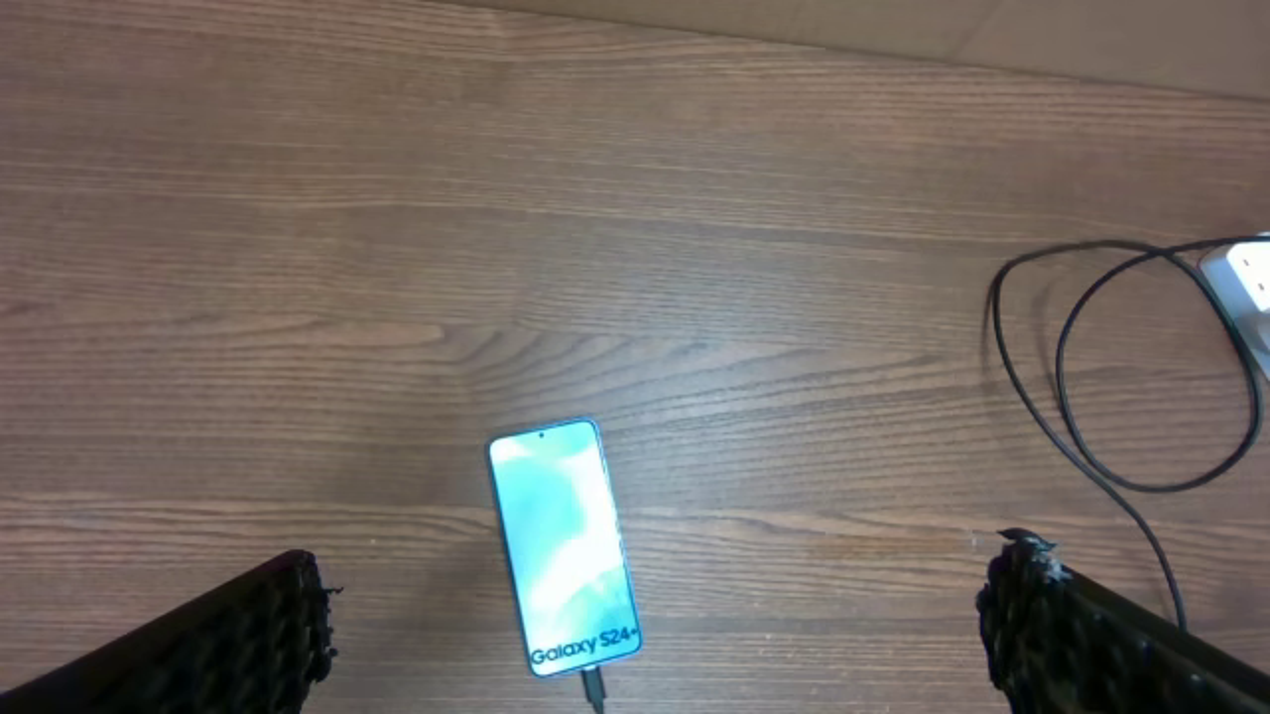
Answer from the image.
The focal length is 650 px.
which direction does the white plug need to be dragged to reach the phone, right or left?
left

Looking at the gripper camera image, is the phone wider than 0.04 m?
yes

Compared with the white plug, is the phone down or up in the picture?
down

